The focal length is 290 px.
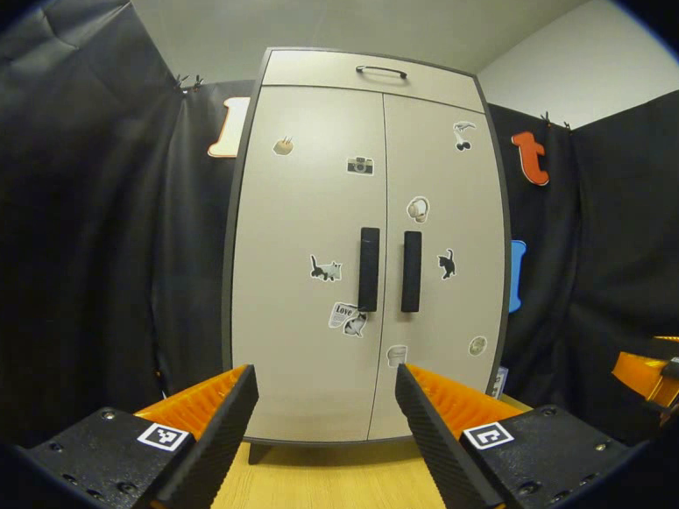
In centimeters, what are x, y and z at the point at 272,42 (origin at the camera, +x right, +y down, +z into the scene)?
(-45.7, -170.3, 139.7)

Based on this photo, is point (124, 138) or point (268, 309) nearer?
point (268, 309)

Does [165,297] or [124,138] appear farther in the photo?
[165,297]

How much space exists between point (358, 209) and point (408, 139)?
17.7cm

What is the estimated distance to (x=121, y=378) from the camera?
0.54m

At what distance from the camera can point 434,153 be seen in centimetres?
44.9

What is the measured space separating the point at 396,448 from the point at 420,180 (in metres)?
0.70

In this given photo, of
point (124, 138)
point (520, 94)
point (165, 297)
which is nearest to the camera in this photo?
point (124, 138)

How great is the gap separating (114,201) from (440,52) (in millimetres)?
2250

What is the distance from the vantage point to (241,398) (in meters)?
0.11

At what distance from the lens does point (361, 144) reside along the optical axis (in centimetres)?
43.9

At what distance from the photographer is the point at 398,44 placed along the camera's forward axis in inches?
56.34

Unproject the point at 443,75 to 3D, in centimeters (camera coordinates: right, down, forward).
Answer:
(24.0, -44.7, 47.3)

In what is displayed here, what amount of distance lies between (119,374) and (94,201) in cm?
53.7

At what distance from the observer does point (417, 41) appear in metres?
1.38

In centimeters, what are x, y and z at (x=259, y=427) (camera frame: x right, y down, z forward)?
(-14.0, 36.0, 40.6)

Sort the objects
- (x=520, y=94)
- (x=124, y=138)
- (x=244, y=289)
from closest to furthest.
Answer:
(x=244, y=289), (x=124, y=138), (x=520, y=94)

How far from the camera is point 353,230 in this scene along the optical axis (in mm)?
430

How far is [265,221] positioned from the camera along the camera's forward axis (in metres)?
0.42

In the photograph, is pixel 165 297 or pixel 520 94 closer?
pixel 165 297

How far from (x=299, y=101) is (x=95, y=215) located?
55.6cm

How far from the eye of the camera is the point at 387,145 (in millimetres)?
443

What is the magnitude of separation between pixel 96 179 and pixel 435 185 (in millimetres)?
745
